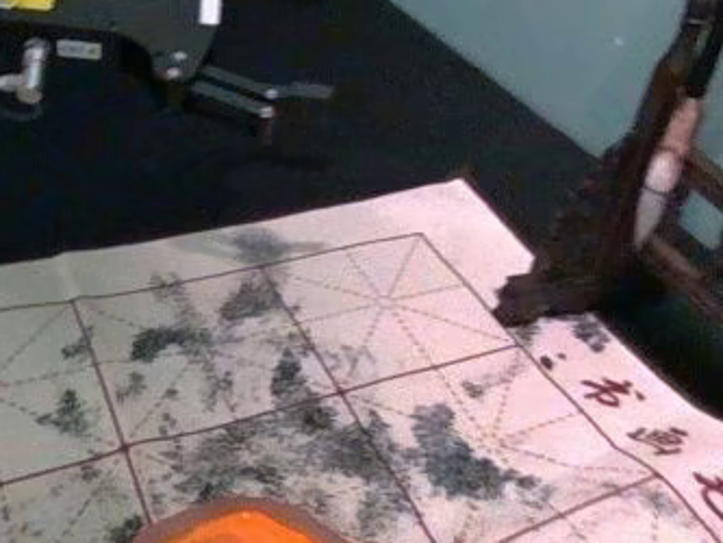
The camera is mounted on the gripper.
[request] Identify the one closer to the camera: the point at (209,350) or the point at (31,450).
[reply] The point at (31,450).
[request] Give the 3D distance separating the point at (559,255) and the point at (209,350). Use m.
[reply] Approximately 0.175 m.
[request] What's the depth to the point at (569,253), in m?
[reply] Approximately 0.423 m.
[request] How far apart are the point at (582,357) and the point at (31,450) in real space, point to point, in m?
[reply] Approximately 0.256 m.
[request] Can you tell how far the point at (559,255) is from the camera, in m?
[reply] Approximately 0.420 m.
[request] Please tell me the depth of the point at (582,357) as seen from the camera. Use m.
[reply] Approximately 0.419 m.
